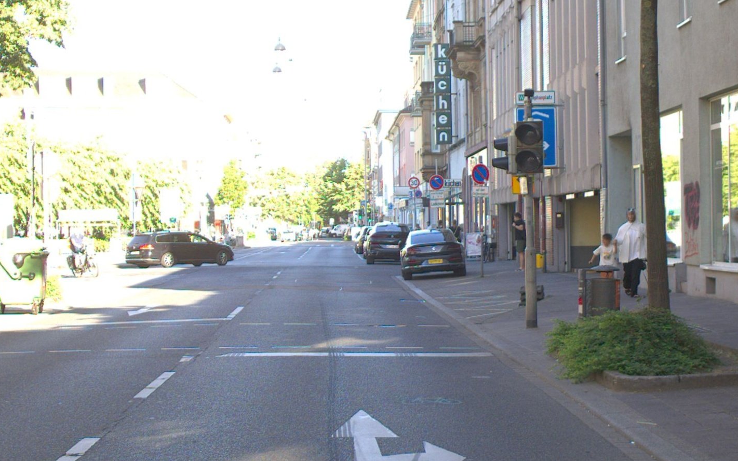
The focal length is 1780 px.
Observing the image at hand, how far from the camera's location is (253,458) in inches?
451

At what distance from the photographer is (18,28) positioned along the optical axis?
3870cm

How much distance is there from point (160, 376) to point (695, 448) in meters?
7.56

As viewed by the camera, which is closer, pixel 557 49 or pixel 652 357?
pixel 652 357

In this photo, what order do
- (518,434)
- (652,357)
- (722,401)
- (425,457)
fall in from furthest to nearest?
(652,357)
(722,401)
(518,434)
(425,457)

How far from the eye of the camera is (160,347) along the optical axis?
2261 cm

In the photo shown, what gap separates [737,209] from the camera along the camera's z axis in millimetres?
29410

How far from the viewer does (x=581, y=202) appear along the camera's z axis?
50084mm

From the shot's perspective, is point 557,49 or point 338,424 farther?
point 557,49

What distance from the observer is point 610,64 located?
42178mm

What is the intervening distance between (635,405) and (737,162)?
50.5 feet

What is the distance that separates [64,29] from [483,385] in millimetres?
23715

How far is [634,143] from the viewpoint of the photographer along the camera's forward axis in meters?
38.7

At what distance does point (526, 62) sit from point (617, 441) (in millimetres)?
47571

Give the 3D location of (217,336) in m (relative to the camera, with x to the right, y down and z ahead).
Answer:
(-2.11, 1.46, 24.68)

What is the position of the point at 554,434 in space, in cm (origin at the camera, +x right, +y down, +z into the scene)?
(136, 148, 1297)

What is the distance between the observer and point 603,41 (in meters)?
42.2

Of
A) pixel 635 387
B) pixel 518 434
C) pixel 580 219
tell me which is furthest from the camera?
pixel 580 219

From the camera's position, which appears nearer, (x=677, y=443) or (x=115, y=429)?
(x=677, y=443)

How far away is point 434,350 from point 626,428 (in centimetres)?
873

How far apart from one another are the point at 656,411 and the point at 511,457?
279 cm

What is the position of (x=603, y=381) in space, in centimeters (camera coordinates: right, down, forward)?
(219, 140, 1663)

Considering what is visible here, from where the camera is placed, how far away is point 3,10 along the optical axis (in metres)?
40.8
